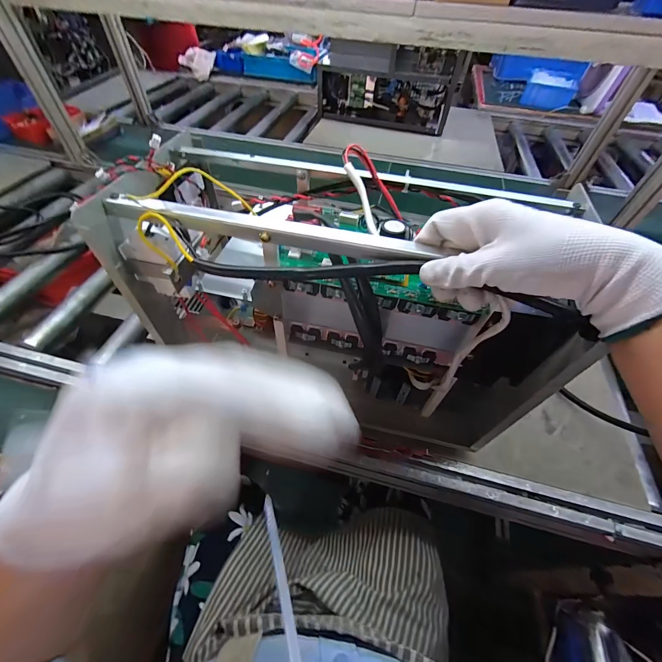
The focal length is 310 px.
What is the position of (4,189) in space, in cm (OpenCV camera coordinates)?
(-93.0, -40.4, 87.8)

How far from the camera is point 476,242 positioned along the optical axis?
22.4cm

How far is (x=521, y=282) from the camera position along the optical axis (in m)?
0.199

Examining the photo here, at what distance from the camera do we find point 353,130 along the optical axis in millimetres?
1302

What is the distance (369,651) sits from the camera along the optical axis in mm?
242

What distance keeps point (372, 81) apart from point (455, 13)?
0.801 m

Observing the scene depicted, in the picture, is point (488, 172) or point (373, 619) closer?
point (373, 619)

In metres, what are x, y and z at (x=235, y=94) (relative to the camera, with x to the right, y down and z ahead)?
(-0.495, -1.221, 1.592)

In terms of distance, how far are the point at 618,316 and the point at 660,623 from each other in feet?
2.493

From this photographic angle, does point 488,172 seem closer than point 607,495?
No

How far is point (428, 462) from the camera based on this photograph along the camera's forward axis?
44.9 centimetres

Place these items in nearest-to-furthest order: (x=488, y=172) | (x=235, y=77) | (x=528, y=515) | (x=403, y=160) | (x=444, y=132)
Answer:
(x=528, y=515)
(x=488, y=172)
(x=403, y=160)
(x=444, y=132)
(x=235, y=77)

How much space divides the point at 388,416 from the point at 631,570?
420 mm

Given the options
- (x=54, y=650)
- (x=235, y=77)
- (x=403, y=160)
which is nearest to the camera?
(x=54, y=650)

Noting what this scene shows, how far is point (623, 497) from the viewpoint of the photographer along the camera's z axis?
0.419 m

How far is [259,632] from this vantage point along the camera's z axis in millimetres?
250

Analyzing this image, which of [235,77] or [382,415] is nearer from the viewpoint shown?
[382,415]

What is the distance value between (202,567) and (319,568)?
0.662ft

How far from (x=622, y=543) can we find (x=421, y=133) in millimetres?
1420

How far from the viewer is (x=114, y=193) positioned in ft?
0.951

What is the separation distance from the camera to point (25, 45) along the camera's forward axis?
31.21 inches

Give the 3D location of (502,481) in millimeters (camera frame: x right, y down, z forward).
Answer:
(242, 213, 436)

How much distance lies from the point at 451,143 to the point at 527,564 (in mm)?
1434
